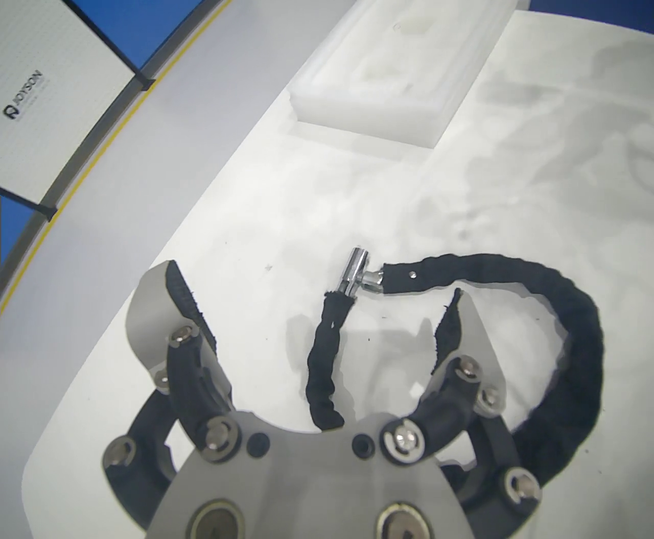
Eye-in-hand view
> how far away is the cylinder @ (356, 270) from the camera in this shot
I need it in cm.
About 24.4 centimeters.
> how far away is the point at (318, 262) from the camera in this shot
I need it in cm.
About 27.1 centimeters.
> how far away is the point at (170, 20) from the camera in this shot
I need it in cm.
About 219.1 centimeters.
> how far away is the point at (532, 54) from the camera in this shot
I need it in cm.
About 25.8 centimeters.
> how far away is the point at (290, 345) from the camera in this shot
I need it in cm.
About 25.0 centimeters.
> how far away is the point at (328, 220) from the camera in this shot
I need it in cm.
About 28.4 centimeters.
